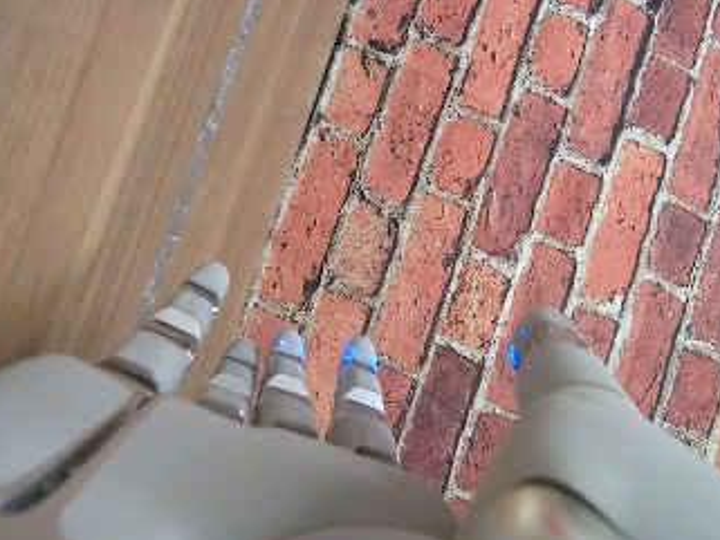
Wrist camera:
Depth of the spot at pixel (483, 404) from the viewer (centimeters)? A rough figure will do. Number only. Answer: 54
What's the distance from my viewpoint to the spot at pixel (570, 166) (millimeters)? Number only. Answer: 595
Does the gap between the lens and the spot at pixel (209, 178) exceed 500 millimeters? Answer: no
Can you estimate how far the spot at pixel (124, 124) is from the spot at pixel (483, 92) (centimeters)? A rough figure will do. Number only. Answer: 48
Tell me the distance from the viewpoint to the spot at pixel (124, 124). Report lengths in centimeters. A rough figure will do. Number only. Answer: 20
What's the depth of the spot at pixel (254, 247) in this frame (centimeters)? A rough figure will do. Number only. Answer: 50
